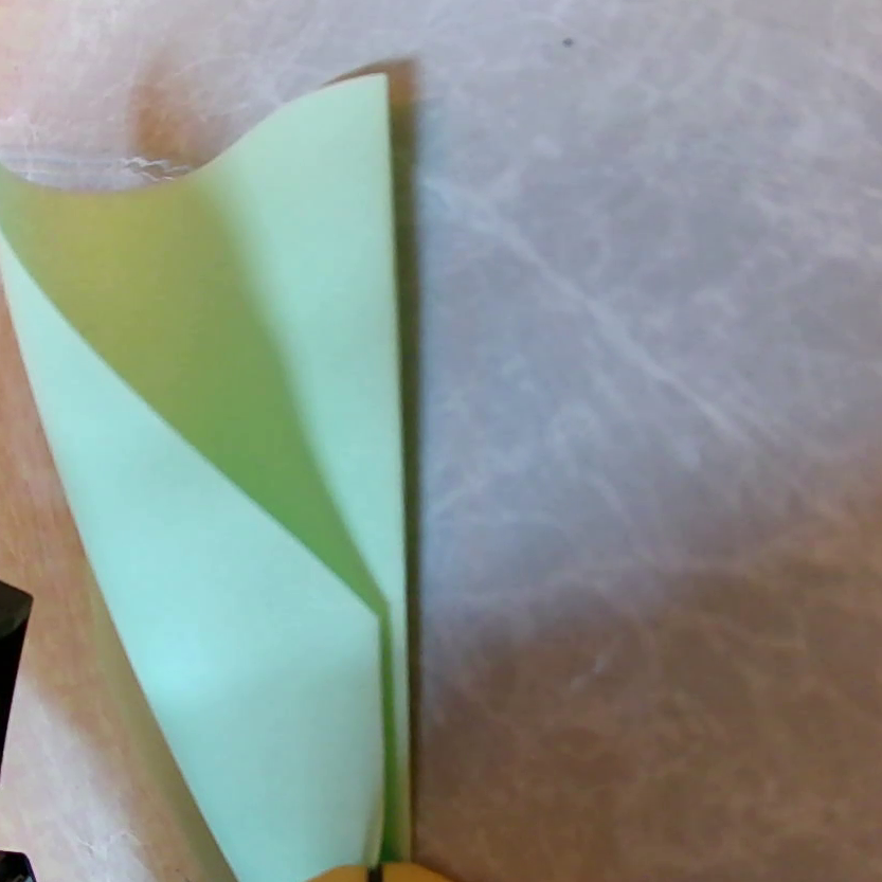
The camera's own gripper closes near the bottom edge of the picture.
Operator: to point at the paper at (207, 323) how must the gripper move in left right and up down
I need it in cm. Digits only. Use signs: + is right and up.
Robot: [-2.3, +6.6]
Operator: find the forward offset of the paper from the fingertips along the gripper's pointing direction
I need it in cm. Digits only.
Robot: 3.6
